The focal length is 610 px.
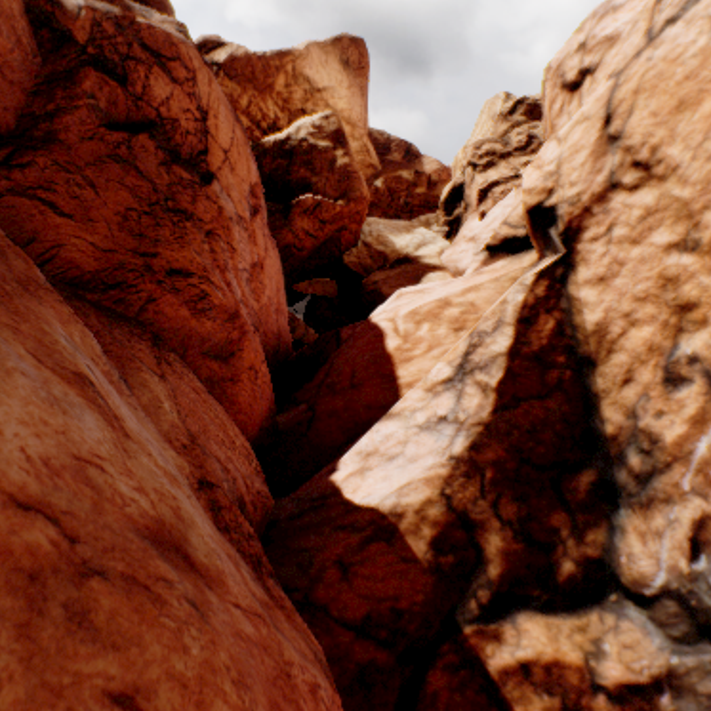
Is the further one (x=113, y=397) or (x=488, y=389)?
(x=488, y=389)

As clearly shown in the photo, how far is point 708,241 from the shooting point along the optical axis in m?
11.8

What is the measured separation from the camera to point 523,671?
38.2 ft

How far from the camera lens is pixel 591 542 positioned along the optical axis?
1291 centimetres

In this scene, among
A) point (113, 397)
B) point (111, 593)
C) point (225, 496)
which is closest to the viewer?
point (111, 593)

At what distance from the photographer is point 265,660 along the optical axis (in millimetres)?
6844

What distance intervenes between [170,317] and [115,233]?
2.94 meters

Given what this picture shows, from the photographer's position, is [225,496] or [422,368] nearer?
[225,496]

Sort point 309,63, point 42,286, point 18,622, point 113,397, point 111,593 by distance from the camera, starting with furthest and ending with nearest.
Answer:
point 309,63, point 42,286, point 113,397, point 111,593, point 18,622

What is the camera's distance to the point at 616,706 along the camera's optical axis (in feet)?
37.8

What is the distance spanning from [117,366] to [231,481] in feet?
9.48

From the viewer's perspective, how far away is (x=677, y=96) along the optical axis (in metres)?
12.6

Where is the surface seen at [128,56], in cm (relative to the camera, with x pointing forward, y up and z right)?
(1835, 993, -753)

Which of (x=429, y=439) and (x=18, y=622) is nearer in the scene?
(x=18, y=622)

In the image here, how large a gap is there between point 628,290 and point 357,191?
97.2ft

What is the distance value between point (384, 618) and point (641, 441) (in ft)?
19.4

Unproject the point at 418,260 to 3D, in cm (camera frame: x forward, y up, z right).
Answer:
(4334, 690, 412)

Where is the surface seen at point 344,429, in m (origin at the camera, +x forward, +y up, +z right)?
(18.20, -2.05, -0.47)

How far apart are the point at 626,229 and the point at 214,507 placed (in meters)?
10.1

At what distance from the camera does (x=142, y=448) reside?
774cm

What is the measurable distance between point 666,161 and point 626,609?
848 cm

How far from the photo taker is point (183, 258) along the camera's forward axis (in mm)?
15481

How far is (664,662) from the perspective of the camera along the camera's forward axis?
467 inches
